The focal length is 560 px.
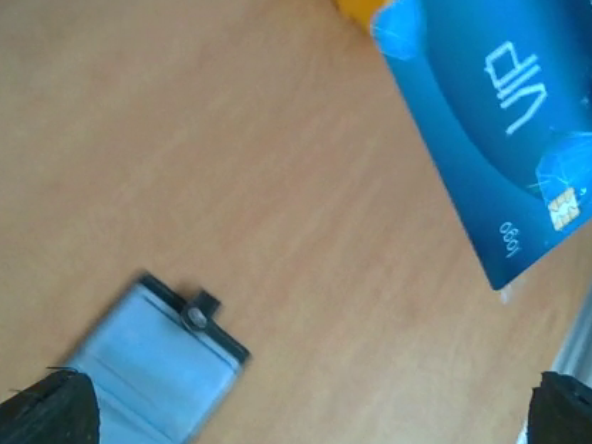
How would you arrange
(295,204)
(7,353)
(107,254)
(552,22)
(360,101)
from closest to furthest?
(552,22)
(7,353)
(107,254)
(295,204)
(360,101)

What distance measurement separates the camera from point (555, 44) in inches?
4.55

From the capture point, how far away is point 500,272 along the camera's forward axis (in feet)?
0.47

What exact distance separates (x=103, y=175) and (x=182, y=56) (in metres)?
0.14

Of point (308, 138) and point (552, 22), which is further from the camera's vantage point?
point (308, 138)

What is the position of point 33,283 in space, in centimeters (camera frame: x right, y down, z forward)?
(-18.6, 4.4, 39.9)

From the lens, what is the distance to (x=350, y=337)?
460 millimetres

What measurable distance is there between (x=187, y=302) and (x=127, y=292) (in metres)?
0.04

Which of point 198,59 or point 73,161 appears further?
point 198,59

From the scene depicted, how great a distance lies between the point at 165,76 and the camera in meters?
0.48

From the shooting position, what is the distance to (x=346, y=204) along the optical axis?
499mm

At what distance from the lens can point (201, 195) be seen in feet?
1.51

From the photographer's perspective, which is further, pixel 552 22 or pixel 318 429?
pixel 318 429

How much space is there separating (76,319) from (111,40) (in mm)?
239

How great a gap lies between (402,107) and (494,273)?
0.44 m

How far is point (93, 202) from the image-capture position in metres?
0.43

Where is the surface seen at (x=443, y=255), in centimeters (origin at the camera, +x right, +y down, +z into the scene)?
(13.7, 3.1, 51.4)

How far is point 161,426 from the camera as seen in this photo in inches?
15.35

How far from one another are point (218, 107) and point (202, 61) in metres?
0.05

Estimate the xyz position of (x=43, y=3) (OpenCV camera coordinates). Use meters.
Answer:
(-0.215, -0.186, 0.470)

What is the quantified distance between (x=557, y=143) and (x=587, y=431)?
75 millimetres

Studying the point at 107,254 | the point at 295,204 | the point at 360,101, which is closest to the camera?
the point at 107,254

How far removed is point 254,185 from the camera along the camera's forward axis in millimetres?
477
